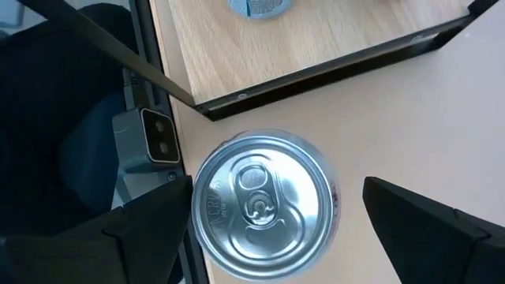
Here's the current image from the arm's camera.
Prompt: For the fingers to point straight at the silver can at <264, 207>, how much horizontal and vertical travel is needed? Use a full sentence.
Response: In the wrist camera view, aligning the jaws with the silver can at <264, 207> takes a move of 7 millimeters left and 0 millimeters down.

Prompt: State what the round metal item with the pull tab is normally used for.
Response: It holds a drink.

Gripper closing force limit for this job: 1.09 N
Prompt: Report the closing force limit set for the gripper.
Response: 1.09 N

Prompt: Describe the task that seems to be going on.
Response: gripping a drink can

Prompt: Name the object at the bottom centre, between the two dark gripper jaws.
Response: a drink can

